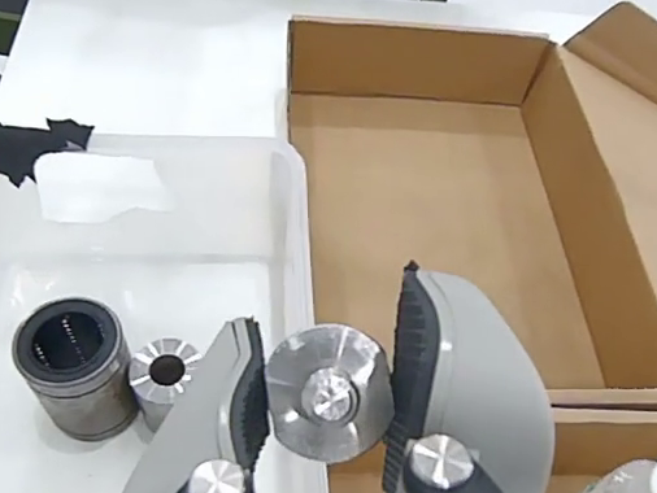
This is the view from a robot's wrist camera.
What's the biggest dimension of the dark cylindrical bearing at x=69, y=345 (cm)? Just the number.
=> 7.8
